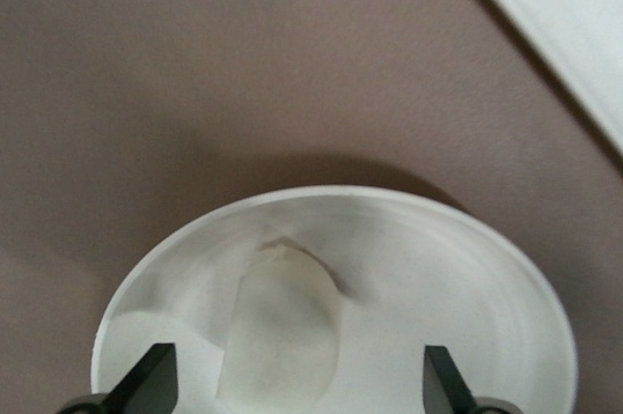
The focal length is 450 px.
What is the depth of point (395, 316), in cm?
19.8
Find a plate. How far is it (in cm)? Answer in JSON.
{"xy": [423, 274], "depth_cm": 19.0}
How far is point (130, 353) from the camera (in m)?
0.186
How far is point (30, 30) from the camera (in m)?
0.156
